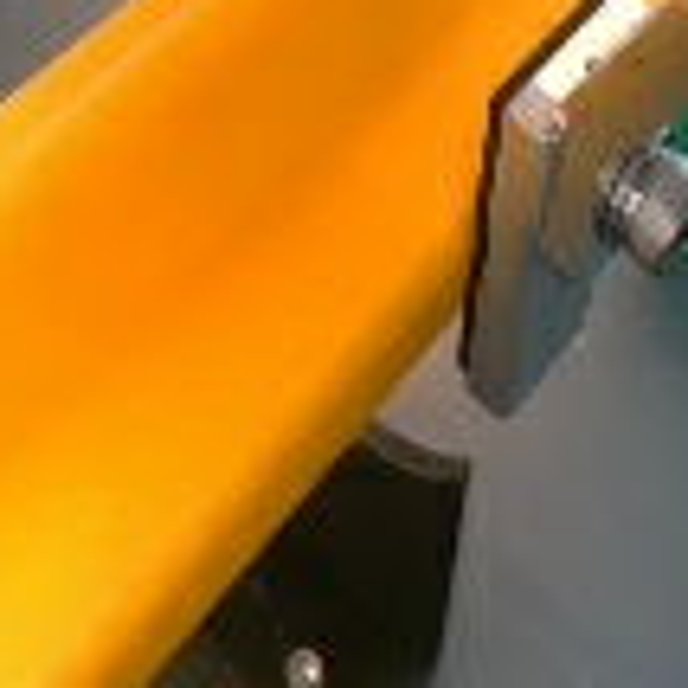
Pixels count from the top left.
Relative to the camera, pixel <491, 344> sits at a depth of 14.4 cm.
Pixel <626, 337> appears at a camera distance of 33.3 cm.
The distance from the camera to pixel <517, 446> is 31.1 cm.
